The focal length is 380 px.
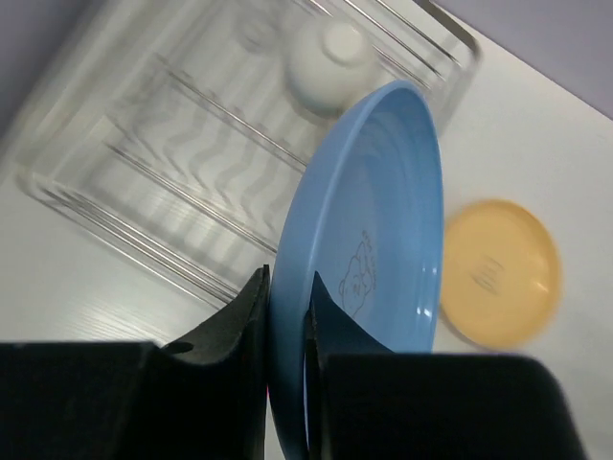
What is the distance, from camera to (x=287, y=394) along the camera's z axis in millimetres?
101

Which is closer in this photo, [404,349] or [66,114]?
[404,349]

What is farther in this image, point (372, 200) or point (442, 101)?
point (442, 101)

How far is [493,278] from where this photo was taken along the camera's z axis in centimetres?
53.3

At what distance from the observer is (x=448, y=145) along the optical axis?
1.762ft

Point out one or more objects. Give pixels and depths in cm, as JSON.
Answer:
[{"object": "blue plate", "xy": [374, 220], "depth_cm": 21.0}, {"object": "white bowl", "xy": [331, 57], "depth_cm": 40.5}, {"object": "yellow-orange plate", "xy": [498, 273], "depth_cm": 53.6}, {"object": "dish rack", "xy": [116, 182], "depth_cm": 42.6}]

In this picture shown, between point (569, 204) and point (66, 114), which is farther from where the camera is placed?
point (569, 204)

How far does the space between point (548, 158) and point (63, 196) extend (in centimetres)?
67.5

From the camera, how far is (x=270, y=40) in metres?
0.485

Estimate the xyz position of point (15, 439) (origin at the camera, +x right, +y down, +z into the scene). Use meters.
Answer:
(-0.023, 0.016, 0.029)

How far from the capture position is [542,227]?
0.543m

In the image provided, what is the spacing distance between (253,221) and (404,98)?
0.306 m

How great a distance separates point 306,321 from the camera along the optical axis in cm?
10.0

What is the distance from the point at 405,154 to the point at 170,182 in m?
0.314

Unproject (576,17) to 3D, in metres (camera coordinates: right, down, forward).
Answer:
(0.352, -0.279, 0.483)

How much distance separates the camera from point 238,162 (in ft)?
1.508

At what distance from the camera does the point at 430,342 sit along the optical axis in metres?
0.253

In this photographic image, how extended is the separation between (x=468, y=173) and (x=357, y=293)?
414 mm
